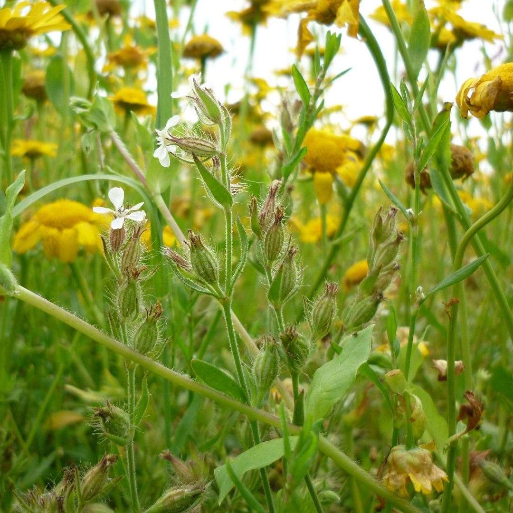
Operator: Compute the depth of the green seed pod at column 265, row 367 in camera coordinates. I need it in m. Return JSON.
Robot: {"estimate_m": 0.179}
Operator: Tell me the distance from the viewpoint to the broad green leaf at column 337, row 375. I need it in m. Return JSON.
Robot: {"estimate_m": 0.174}
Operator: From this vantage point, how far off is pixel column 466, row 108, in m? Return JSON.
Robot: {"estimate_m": 0.193}
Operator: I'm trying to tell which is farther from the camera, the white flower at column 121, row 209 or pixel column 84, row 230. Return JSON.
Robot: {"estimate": "pixel column 84, row 230"}
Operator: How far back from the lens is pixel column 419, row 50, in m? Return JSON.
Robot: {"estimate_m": 0.209}
